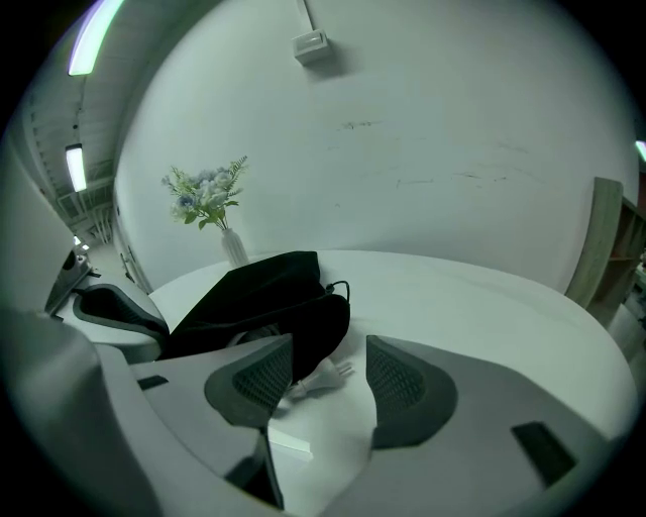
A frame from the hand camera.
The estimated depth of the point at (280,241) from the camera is 50.5 centimeters.
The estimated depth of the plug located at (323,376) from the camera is 12.6 centimeters.
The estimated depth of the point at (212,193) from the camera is 30.4 centimeters.
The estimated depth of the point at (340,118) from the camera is 30.1 centimeters.
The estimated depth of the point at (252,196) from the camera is 45.4 centimeters.
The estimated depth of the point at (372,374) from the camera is 9.4 centimeters.
